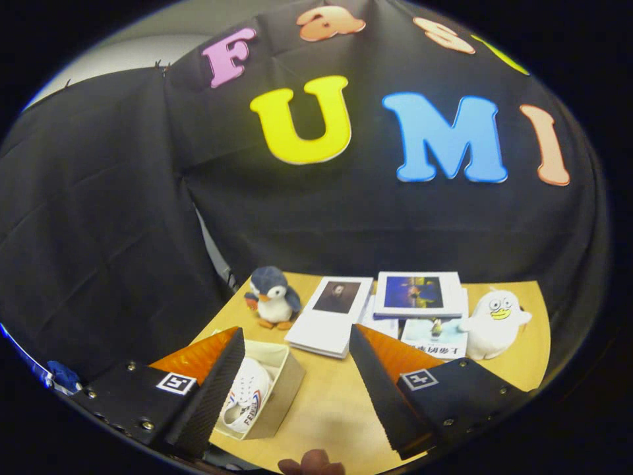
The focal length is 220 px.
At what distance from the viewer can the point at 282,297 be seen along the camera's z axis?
569 millimetres

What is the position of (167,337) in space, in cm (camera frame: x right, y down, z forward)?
(-75.5, 59.0, 80.6)

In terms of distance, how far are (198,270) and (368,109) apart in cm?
115.8

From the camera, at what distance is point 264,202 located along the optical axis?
2.733 feet

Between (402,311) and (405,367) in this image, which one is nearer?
(405,367)

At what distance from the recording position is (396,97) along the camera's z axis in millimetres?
463

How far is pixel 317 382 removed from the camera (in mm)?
417

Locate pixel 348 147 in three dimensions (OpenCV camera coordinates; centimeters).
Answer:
(10.4, -31.7, 61.1)

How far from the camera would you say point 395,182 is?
0.619 meters

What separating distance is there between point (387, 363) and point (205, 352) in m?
0.100

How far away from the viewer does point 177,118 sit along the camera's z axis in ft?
2.363

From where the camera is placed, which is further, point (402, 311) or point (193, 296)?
point (193, 296)

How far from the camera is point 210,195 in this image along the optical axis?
91.1 centimetres

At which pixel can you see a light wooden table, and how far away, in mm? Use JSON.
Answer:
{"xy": [328, 403], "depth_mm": 353}

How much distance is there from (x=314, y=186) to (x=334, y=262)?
35.8 centimetres

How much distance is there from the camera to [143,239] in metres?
0.738

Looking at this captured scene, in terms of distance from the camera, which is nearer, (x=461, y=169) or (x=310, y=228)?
(x=461, y=169)

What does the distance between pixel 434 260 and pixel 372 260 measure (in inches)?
9.39
